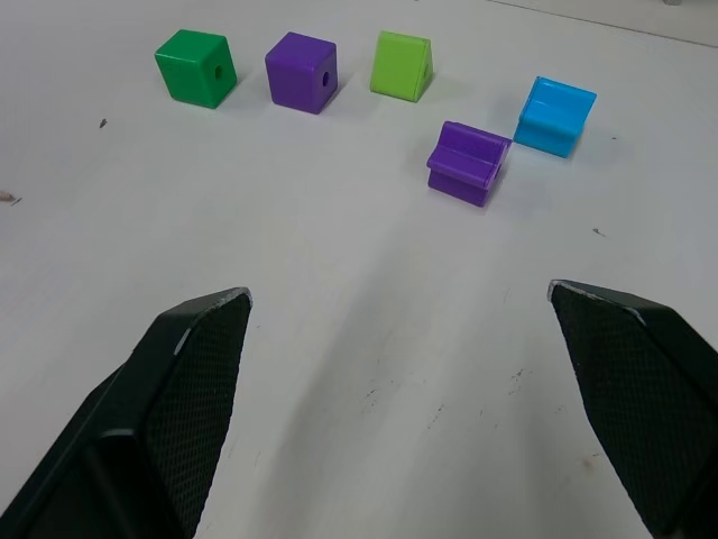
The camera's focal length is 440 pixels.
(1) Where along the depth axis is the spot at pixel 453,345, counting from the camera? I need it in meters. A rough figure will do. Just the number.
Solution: 0.17
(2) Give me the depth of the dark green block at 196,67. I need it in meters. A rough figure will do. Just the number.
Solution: 0.22
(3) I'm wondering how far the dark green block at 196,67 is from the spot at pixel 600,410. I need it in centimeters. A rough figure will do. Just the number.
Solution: 23
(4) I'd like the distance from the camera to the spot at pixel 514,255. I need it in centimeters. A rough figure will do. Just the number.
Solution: 20
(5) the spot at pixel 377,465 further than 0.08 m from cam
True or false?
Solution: True
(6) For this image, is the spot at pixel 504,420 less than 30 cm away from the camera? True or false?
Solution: True
